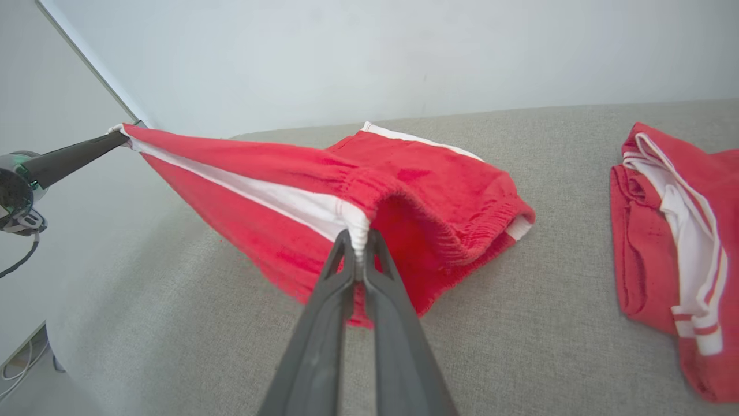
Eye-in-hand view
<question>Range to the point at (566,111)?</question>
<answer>0.326 m</answer>
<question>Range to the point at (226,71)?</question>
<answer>0.719 m</answer>
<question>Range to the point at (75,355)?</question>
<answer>0.318 m</answer>
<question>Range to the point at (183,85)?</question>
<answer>0.818 m</answer>
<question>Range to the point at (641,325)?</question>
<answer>0.154 m</answer>
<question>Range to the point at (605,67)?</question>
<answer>0.410 m</answer>
